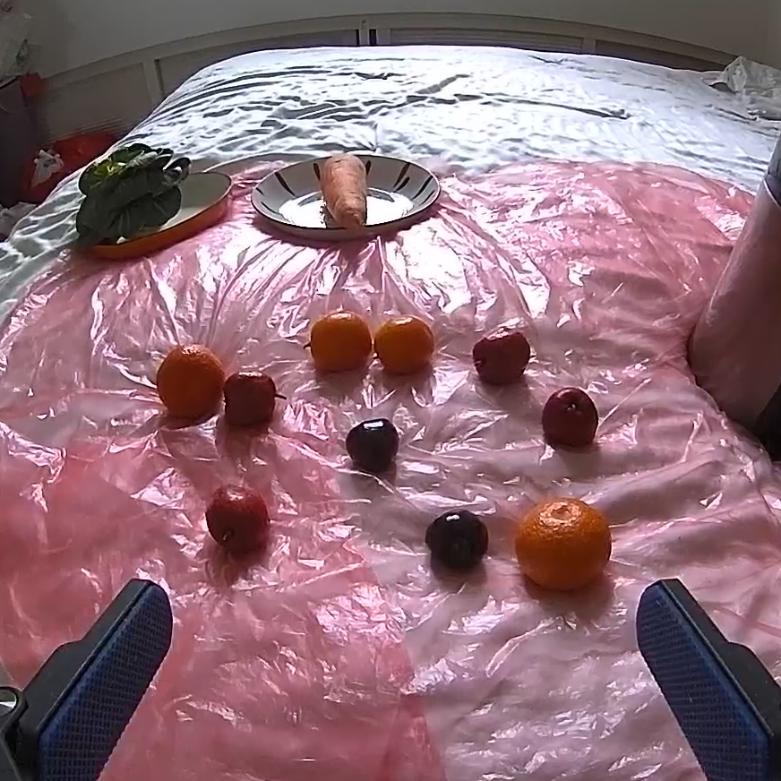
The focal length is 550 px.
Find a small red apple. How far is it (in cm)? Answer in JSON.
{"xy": [250, 397], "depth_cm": 32.1}
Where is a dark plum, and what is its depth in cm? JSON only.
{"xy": [458, 538], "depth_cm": 24.8}
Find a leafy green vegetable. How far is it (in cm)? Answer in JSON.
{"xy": [133, 191], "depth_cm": 47.6}
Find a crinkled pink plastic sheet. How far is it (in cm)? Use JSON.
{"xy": [308, 673], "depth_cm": 20.7}
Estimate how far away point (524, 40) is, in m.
1.640
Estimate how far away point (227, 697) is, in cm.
19.9
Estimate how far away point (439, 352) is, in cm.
36.4
